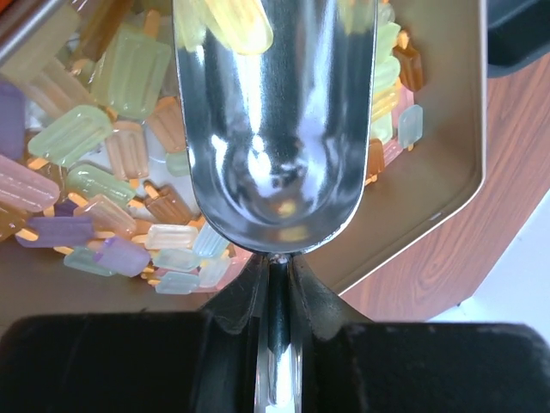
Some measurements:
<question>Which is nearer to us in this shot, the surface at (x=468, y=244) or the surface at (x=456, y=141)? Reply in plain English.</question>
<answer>The surface at (x=456, y=141).</answer>
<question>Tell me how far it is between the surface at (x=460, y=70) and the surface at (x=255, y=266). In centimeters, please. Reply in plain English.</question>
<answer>About 10.9 cm.</answer>
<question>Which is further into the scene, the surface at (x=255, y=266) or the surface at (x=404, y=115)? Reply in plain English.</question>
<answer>The surface at (x=404, y=115).</answer>
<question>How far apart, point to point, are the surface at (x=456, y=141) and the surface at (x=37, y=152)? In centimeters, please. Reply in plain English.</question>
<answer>I'd say 18.6 cm.</answer>
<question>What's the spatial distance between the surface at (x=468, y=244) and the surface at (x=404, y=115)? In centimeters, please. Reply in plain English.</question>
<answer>Best guess: 30.1 cm.</answer>
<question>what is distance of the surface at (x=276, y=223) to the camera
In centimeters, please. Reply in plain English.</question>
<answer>About 11.7 cm from the camera.</answer>
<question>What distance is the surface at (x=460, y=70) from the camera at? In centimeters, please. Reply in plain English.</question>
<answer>13.0 cm.</answer>
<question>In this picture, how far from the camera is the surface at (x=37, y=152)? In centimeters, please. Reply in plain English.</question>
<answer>That's 12.1 cm.</answer>
